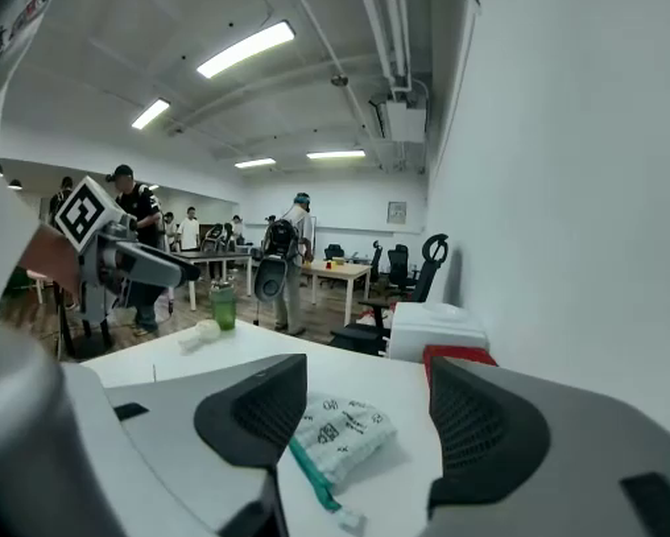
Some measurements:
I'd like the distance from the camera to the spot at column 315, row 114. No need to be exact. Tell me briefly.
Roughly 3.2 m.
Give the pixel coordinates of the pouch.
column 339, row 434
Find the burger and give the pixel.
I can't spot any burger.
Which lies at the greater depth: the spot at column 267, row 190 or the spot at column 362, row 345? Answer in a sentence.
The farther one is the spot at column 267, row 190.
